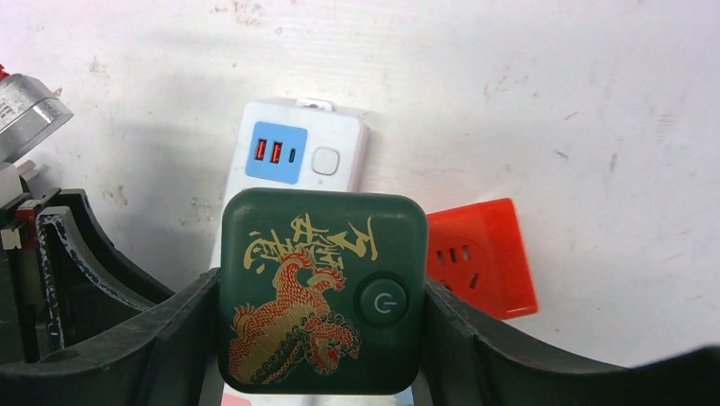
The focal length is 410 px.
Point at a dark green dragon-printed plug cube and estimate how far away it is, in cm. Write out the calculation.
Pixel: (324, 250)
Edges: (220, 288), (422, 298)
Span in the image = sqrt((422 - 220)^2 + (298 - 288)^2) = 202 px
Physical span: about 5.4 cm
Depth = focal length * physical span / span in the image = 410 * 5.4 / 202 = 11.0 cm
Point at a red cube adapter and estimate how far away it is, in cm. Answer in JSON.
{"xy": [477, 262], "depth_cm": 20.2}
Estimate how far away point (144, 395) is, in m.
0.074
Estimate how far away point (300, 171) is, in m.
0.247
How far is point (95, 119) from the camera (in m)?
0.304
